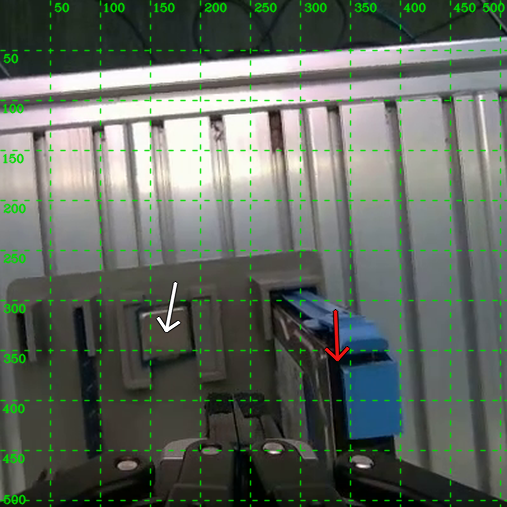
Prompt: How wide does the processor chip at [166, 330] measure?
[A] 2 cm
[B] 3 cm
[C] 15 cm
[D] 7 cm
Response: B

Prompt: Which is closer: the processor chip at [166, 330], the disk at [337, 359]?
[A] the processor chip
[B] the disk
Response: B

